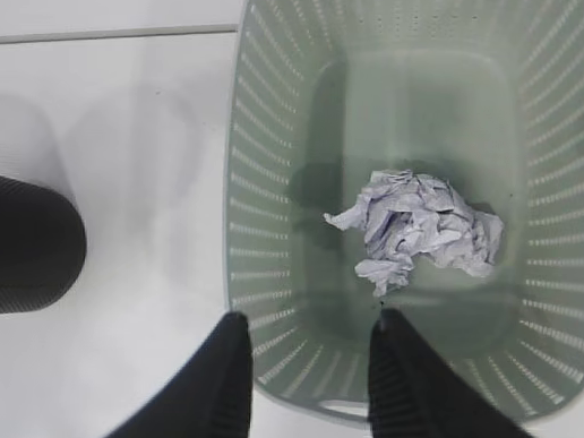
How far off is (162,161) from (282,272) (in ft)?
0.353

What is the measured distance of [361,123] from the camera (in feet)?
1.064

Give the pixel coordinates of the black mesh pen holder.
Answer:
(9,238)

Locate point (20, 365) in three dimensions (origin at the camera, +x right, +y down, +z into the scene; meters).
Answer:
(-0.165, 0.089, 0.350)

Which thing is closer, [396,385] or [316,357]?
[396,385]

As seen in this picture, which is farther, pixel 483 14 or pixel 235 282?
pixel 483 14

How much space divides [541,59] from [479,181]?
0.231 feet

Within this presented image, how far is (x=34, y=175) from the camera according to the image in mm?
363

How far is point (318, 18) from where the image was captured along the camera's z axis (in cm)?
30.0

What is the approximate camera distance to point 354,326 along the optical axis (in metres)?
0.311

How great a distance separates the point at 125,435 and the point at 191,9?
32.4 cm

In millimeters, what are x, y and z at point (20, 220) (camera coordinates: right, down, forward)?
(-139, 0, 293)

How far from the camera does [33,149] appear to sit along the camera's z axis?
0.365 m

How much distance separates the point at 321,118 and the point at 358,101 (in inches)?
0.93

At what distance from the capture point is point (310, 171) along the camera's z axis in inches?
12.80

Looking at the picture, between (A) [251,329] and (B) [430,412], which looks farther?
(A) [251,329]

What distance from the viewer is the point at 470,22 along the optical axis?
0.298 meters

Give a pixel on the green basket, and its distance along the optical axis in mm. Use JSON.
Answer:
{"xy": [288, 187], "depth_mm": 320}

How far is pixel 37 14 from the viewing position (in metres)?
0.373
